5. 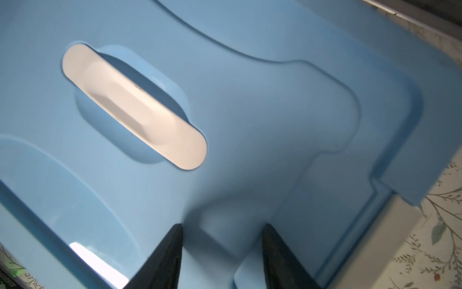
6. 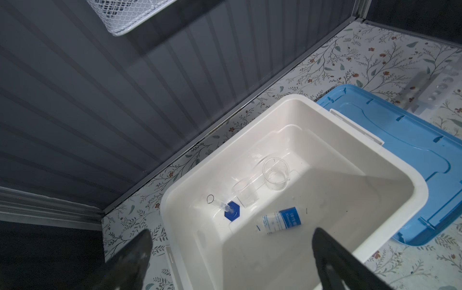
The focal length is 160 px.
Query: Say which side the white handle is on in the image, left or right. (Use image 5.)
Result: Left.
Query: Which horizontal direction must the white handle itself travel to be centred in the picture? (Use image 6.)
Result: Left.
